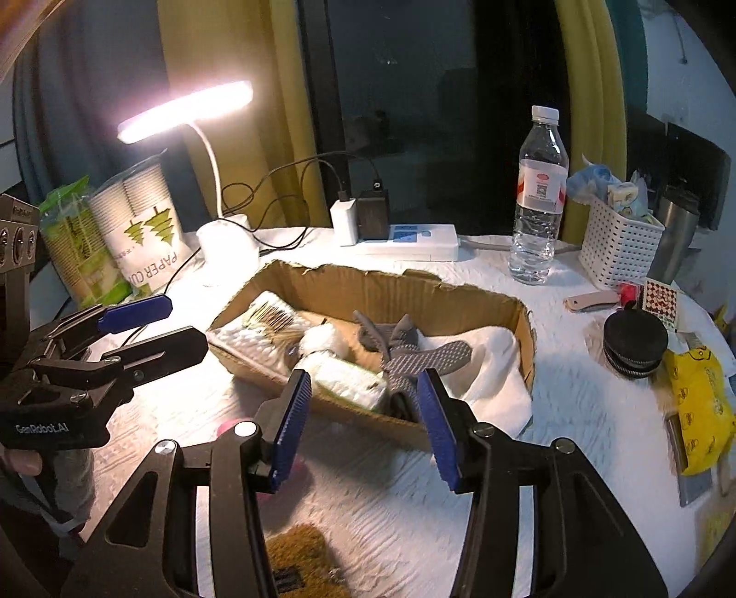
viewer distance to the grey dotted glove at column 423, row 357 - 212 millimetres
distance between the cardboard box at column 525, row 331 and the white cloth at column 488, row 364 - 42 millimetres
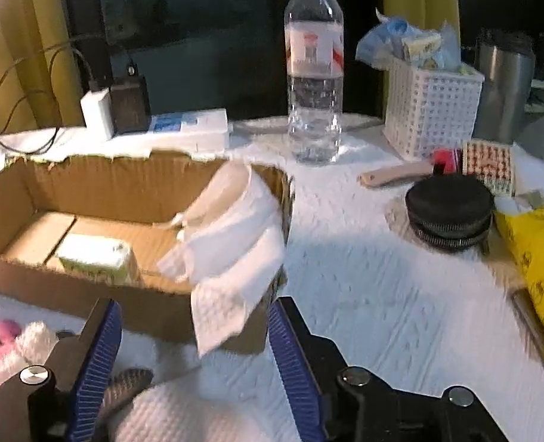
viewer distance to the surface at column 356, row 393 - 77 millimetres
distance between the surface at column 91, row 249 and the surface at column 230, row 78 - 800 millimetres
